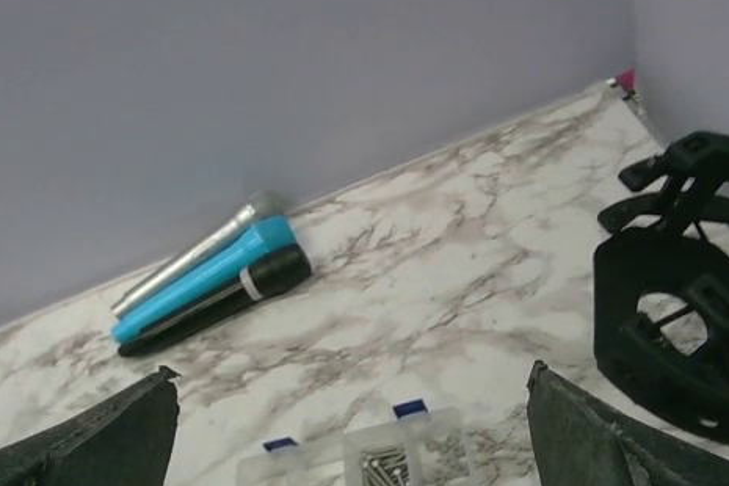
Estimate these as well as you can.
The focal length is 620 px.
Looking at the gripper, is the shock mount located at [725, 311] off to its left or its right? Right.
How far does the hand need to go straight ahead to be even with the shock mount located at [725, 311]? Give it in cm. About 2.5 cm.
